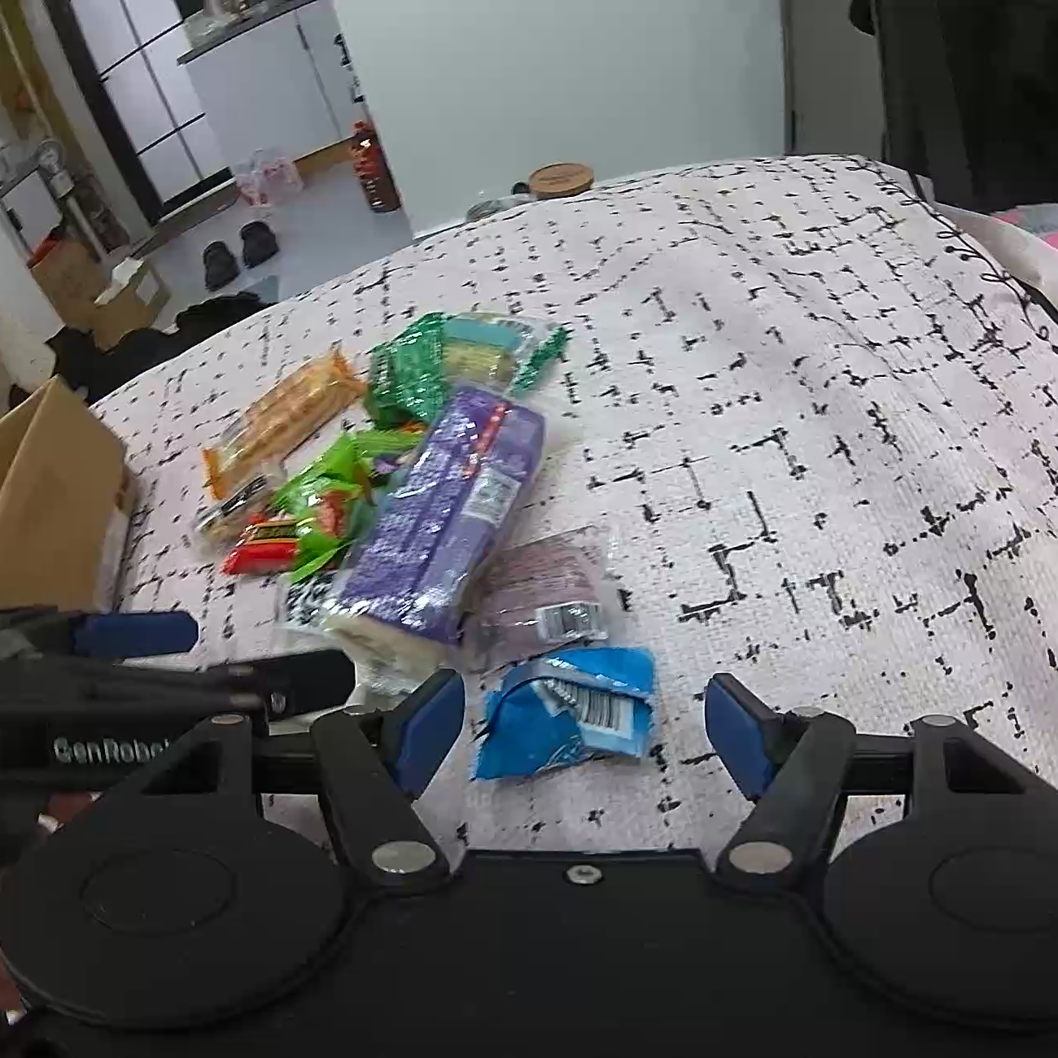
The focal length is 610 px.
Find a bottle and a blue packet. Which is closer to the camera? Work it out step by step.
Bottle: pixel (374, 192), depth ≈ 143.5 cm
Blue packet: pixel (578, 703), depth ≈ 16.6 cm
Depths: 16.6 < 143.5
Closer to the camera: blue packet
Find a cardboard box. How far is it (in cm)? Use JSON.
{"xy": [130, 306], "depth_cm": 136.9}
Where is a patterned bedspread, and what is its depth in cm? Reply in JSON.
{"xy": [876, 494], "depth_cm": 20.4}
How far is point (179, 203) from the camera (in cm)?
220.6
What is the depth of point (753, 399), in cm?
24.7
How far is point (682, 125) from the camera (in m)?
1.14
